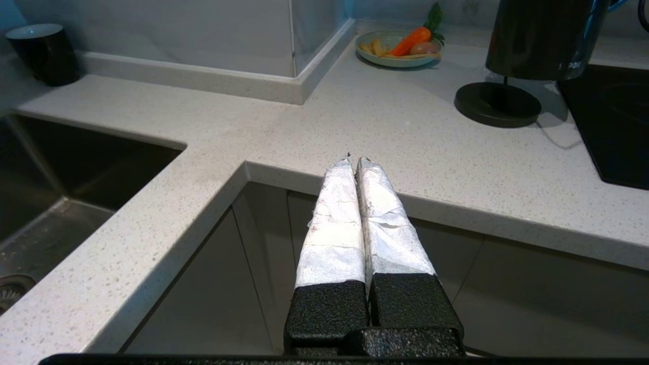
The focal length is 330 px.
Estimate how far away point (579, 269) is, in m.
0.430
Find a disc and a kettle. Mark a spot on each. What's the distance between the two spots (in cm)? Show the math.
Disc: at (497, 103), depth ≈ 55.8 cm
Kettle: at (542, 35), depth ≈ 43.3 cm
Offset in the image plane ≈ 6.0 cm
Depth offset = 55.8 - 43.3 = 12.5 cm
Straight-line distance = √(offset in the image plane² + depth offset²) = √(6.0² + 12.5²) = 13.9 cm
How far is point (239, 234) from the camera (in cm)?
55.7
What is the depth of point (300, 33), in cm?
55.3
